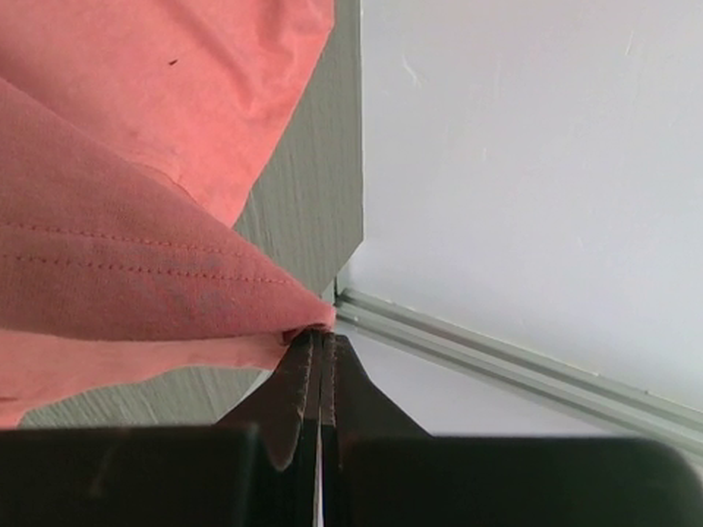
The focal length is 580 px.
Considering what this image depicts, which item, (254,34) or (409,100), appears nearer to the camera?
(254,34)

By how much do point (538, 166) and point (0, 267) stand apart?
357 mm

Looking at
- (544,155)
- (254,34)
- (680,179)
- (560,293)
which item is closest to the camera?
(254,34)

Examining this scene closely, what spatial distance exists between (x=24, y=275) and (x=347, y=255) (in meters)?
0.382

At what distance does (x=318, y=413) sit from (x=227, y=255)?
6.9cm

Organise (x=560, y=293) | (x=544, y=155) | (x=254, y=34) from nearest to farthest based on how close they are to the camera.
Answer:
(x=254, y=34) → (x=544, y=155) → (x=560, y=293)

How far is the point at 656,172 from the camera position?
14.77 inches

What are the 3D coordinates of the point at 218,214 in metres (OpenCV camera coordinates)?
(-0.073, -0.027, 0.313)

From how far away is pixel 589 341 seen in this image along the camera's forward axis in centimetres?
49.0

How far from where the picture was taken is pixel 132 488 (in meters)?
0.032

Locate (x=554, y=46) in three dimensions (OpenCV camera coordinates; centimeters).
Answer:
(12.5, -13.4, 35.9)

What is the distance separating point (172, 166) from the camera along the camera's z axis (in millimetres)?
272

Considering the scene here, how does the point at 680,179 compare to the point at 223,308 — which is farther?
the point at 680,179

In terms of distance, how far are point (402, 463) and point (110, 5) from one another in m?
0.233

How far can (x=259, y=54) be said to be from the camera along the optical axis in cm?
31.0

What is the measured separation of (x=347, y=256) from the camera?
0.519 metres

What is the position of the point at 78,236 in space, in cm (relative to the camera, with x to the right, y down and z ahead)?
(-7.1, -0.7, 14.6)

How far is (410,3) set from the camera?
385 millimetres

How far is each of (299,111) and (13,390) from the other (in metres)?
0.233

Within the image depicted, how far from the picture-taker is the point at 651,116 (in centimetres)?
35.7

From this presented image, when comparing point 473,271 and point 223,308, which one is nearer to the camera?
point 223,308

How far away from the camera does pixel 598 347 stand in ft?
1.608

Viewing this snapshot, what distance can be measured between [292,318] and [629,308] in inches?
15.08
